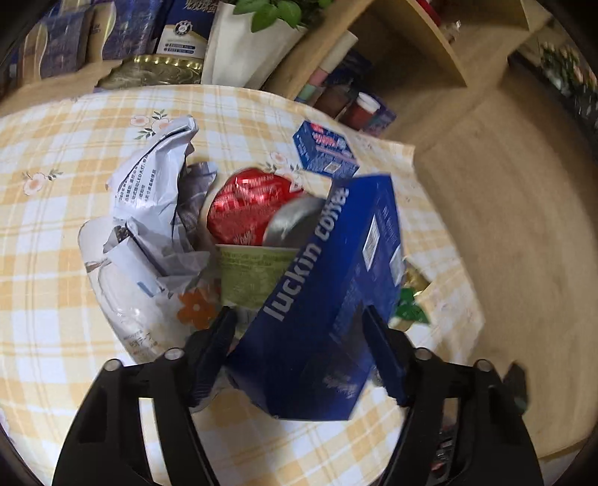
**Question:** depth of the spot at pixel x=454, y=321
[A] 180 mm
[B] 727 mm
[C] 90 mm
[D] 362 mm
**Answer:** [D] 362 mm

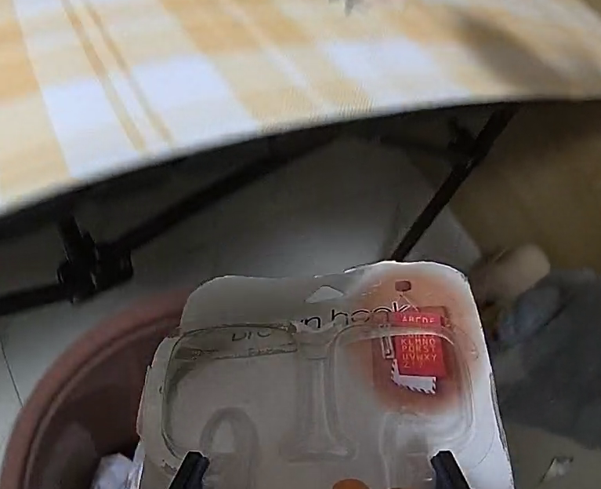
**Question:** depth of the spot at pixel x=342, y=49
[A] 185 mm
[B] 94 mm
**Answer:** [A] 185 mm

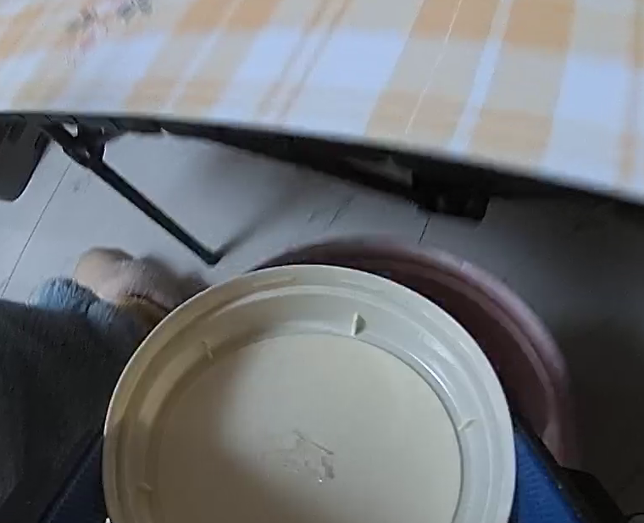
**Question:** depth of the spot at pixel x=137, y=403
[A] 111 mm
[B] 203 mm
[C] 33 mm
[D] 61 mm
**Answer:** [A] 111 mm

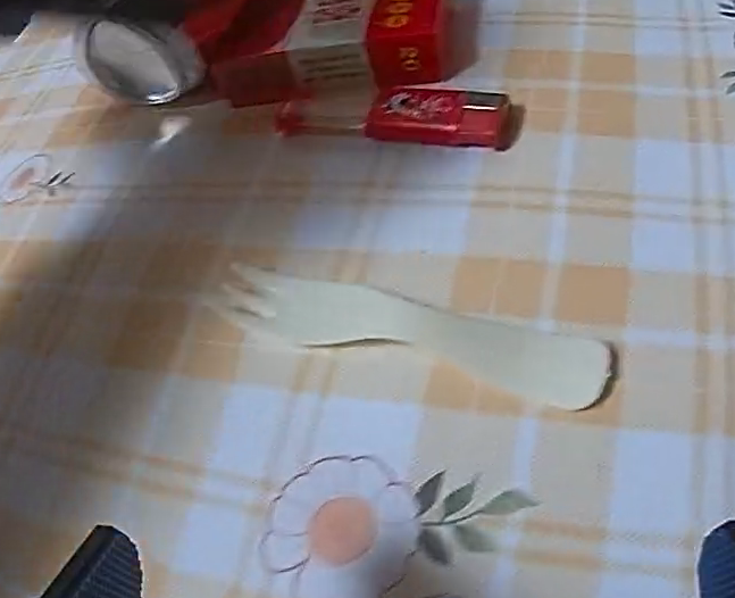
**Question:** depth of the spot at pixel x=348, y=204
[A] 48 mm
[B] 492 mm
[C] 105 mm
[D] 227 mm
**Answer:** [D] 227 mm

